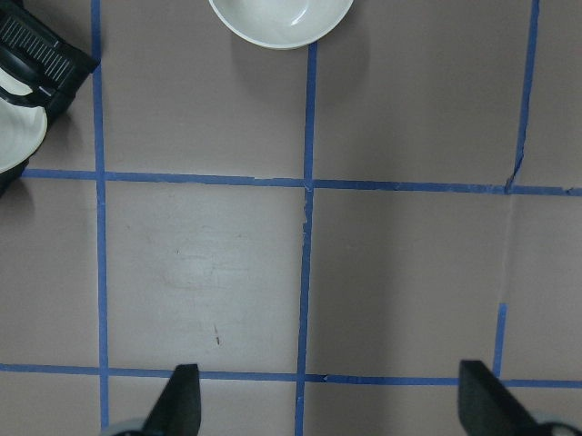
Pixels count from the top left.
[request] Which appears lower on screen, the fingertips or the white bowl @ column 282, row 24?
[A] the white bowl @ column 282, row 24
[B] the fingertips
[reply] B
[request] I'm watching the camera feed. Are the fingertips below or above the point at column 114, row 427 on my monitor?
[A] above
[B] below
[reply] A
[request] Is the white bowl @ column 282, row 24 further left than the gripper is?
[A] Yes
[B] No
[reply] A
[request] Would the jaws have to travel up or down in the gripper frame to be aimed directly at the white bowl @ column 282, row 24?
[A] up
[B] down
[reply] A
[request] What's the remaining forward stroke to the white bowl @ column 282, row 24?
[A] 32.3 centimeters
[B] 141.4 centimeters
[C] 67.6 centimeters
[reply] A
